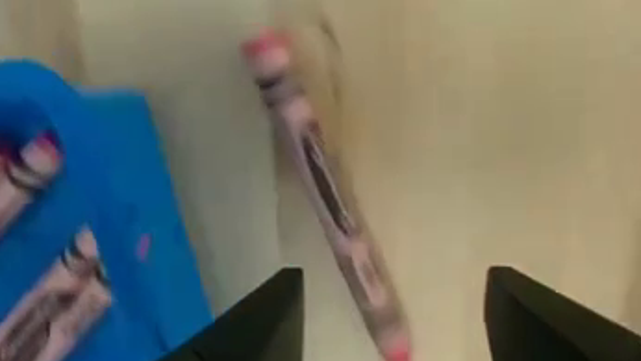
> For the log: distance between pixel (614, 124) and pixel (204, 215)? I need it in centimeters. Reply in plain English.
Approximately 9.7 centimetres.
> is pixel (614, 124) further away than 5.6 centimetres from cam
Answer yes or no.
yes
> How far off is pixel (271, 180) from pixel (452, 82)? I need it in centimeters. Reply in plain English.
4.7 centimetres
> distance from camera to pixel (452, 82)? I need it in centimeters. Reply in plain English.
13.0 centimetres.
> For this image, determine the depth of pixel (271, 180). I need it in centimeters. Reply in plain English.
It's about 14.2 centimetres away.
